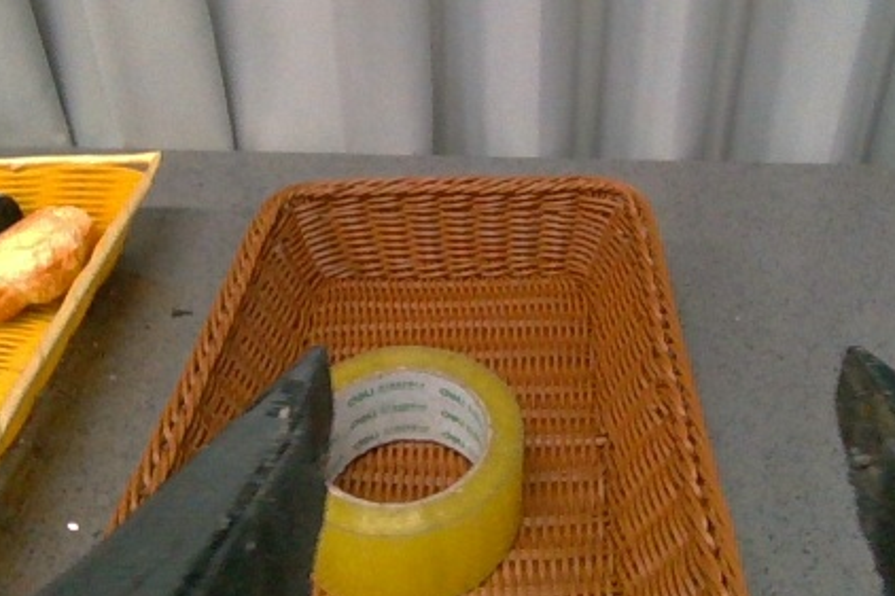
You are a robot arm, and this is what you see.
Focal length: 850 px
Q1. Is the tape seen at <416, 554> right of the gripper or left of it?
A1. left

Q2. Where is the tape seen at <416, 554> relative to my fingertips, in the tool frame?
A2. left: 4.1cm, down: 22.3cm, forward: 13.6cm

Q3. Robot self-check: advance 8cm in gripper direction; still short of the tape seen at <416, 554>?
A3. yes

